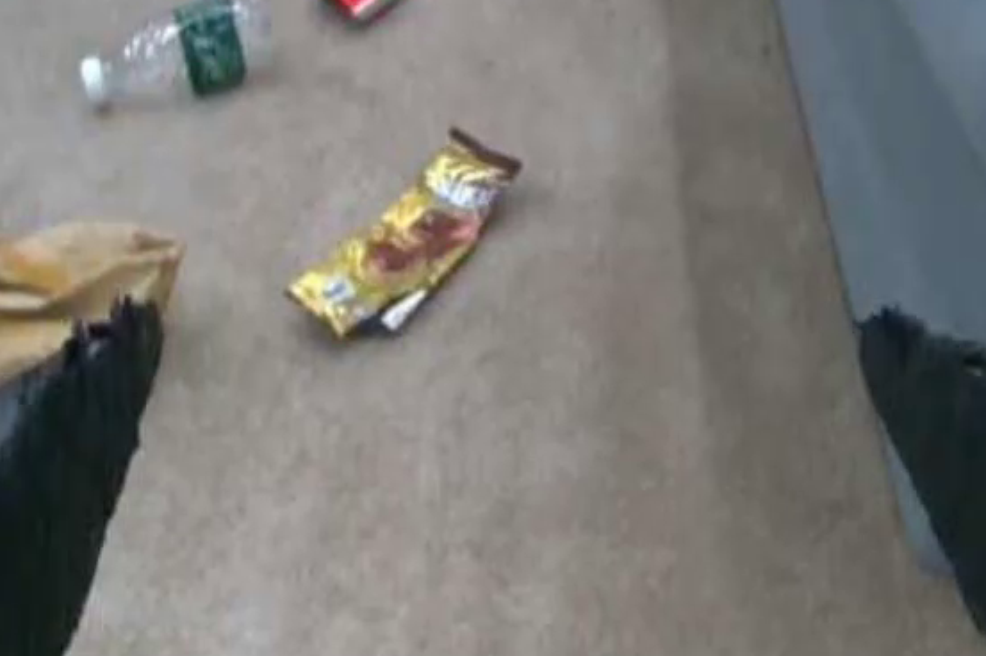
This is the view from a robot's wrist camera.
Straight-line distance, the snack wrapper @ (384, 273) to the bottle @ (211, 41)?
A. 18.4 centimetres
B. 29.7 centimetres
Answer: B.
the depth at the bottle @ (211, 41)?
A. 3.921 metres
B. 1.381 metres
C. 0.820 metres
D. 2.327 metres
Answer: C.
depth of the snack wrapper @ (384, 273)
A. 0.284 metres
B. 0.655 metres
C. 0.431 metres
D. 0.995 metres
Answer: B.
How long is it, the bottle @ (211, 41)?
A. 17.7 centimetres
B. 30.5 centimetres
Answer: A.
